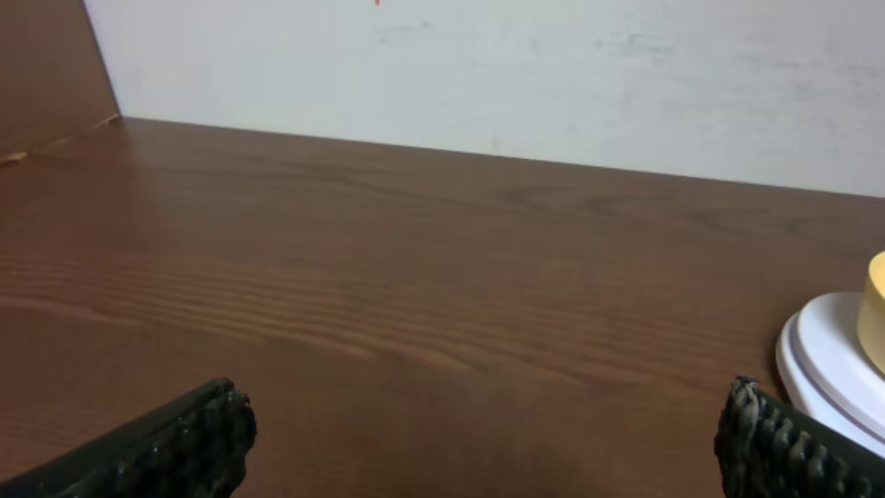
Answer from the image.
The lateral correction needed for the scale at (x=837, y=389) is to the right.
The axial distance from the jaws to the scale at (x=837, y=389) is 14.3 centimeters.
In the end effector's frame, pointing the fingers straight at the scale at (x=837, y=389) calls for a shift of 19.5 centimeters right and 12.7 centimeters down.
